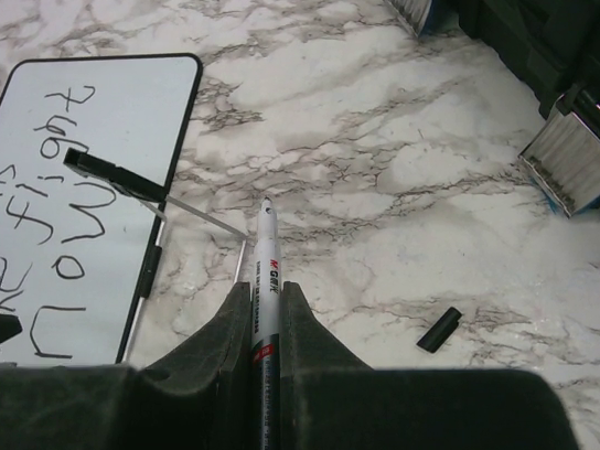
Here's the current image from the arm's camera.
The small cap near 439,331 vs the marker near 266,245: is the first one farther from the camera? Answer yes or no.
yes
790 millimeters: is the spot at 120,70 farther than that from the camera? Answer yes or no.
no
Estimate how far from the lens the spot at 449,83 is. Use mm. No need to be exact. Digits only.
416
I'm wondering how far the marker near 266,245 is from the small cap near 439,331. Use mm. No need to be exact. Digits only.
231
